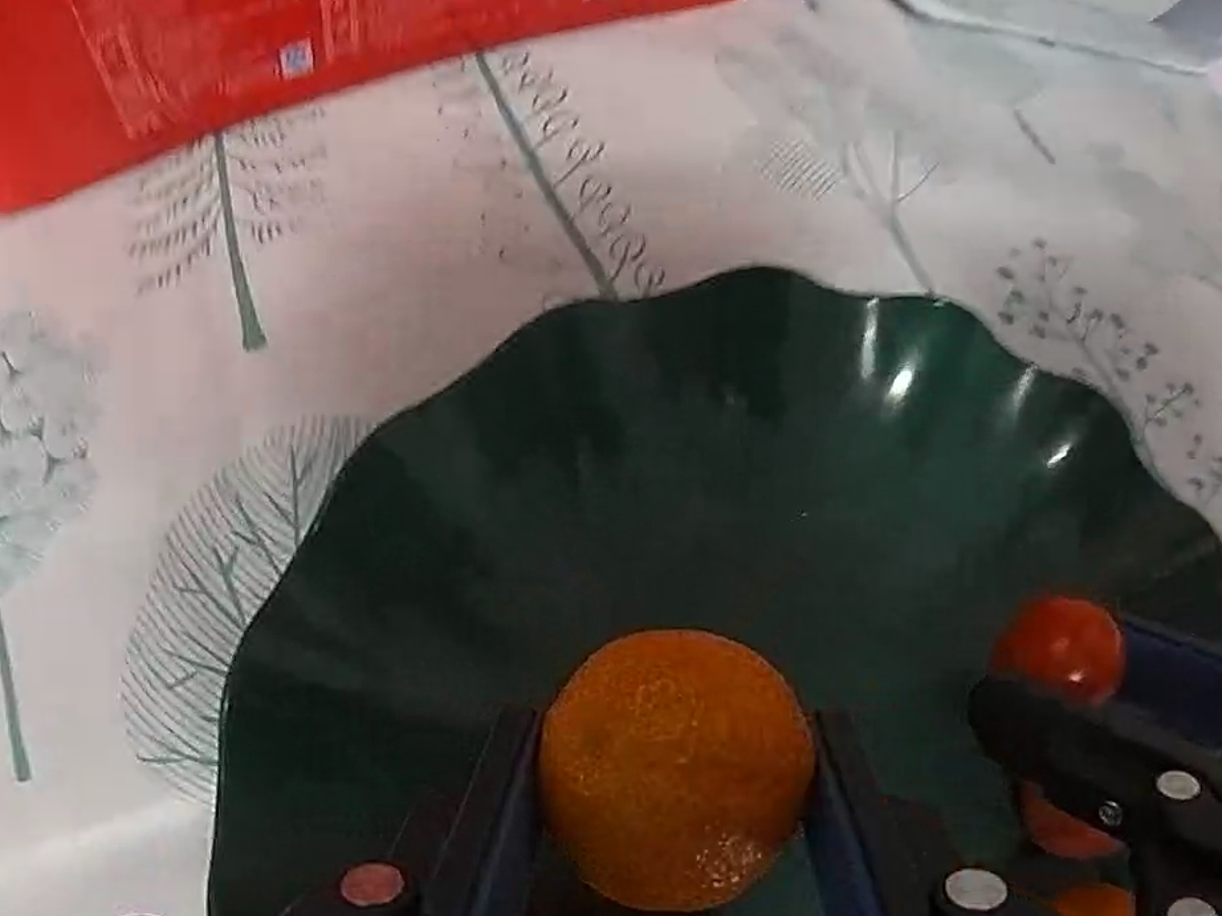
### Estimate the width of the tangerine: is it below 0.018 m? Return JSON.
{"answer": false}

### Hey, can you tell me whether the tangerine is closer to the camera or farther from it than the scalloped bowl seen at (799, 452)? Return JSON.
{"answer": "closer"}

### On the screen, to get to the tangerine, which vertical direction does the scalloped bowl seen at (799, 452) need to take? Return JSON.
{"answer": "down"}

